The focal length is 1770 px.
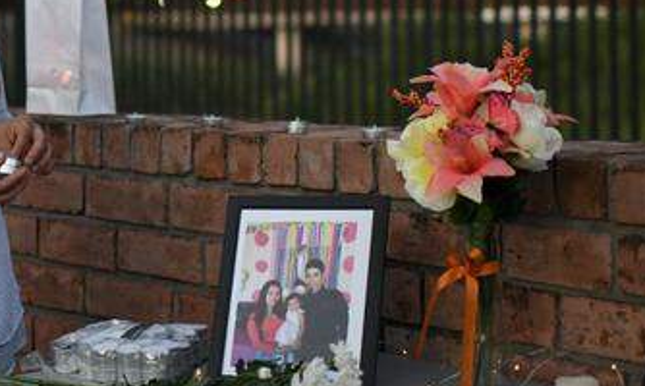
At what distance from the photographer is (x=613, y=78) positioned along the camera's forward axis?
4756 mm

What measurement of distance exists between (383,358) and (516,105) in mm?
608

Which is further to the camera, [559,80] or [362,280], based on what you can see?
[559,80]

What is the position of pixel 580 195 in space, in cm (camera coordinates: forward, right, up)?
(255, 37, 0)

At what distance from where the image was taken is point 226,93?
5855mm

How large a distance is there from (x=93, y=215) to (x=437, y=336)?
2.97ft

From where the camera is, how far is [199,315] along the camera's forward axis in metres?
3.18

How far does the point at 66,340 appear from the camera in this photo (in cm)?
272

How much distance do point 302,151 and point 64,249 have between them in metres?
0.76

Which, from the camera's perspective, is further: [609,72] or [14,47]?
[14,47]

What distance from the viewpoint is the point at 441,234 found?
2.77 meters

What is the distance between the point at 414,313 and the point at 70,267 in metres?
0.93

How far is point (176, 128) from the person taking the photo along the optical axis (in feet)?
10.6

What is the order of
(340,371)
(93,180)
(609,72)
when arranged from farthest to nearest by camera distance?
1. (609,72)
2. (93,180)
3. (340,371)

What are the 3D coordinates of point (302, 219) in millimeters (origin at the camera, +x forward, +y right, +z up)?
(2668, -31, -39)

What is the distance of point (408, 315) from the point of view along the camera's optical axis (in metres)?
2.85

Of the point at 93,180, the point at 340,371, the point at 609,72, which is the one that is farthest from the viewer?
the point at 609,72

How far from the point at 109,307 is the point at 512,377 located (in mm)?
1040

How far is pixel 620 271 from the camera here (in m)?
2.52

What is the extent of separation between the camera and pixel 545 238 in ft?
8.58

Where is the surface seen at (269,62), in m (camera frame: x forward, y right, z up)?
(5.69, -0.17, 0.42)

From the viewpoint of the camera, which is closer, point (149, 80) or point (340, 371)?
point (340, 371)

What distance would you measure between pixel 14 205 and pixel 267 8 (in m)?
2.21
